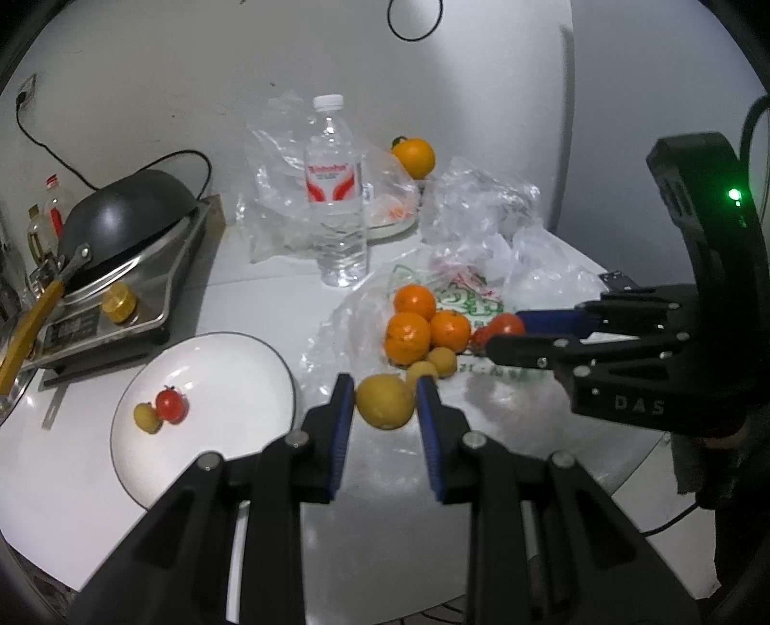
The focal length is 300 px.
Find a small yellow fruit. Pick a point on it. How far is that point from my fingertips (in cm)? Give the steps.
Where the fingertips would meet: at (382, 387), depth ≈ 13.1 cm
Small yellow fruit: at (442, 356), depth ≈ 23.8 cm
Forward = object depth - fingertip depth = 23.8 - 13.1 = 10.7 cm
Right of the fingertips ≈ 4.9 cm
Down from the fingertips ≈ 0.3 cm
Total distance = √(forward² + right² + down²) = √(10.7² + 4.9² + 0.3²) = 11.8 cm
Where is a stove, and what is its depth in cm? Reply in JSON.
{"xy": [153, 274], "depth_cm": 25.8}
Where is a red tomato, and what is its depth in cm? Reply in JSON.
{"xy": [169, 402], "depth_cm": 18.6}
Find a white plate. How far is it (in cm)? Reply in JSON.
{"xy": [236, 385], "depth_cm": 23.0}
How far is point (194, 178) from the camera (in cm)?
50.1
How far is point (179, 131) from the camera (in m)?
0.428
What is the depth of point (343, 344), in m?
0.215
